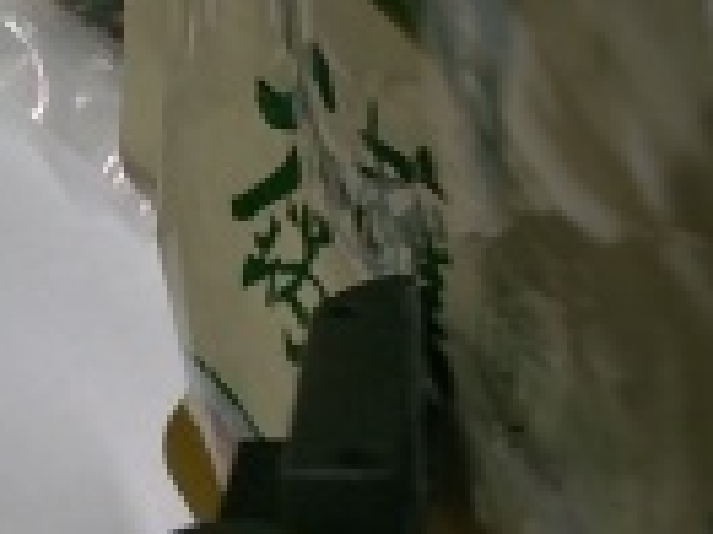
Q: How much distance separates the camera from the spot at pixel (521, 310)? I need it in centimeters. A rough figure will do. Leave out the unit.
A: 8
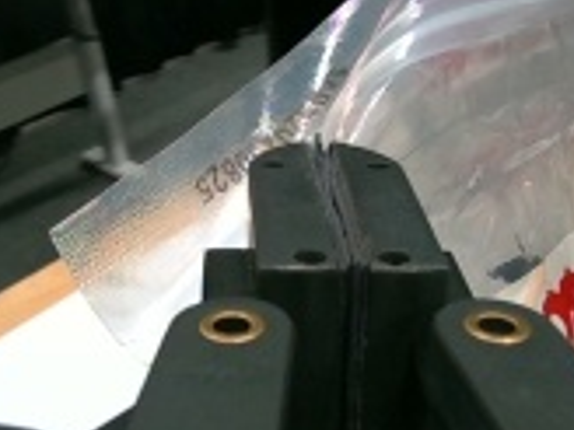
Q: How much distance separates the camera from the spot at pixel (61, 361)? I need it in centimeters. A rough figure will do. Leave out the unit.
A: 47
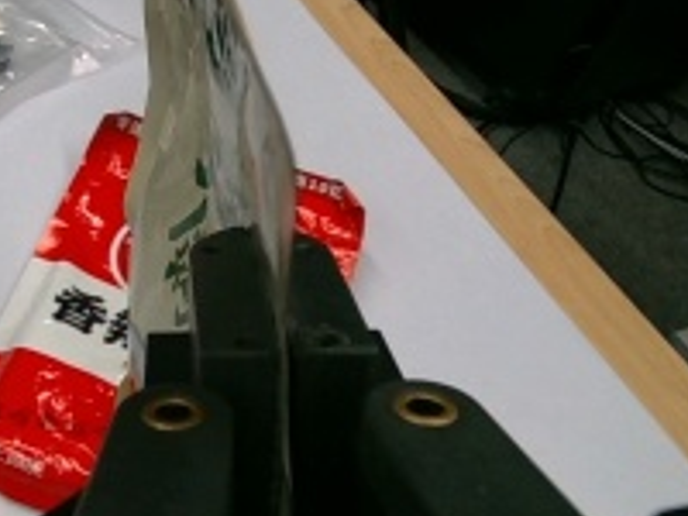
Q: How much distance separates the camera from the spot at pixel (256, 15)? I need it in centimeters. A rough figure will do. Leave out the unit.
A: 55
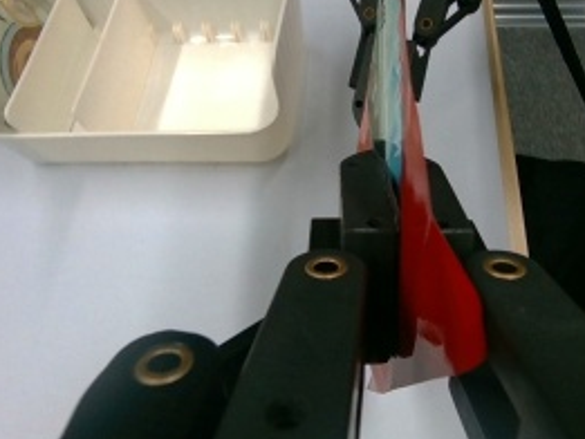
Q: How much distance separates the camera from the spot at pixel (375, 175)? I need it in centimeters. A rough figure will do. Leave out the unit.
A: 11
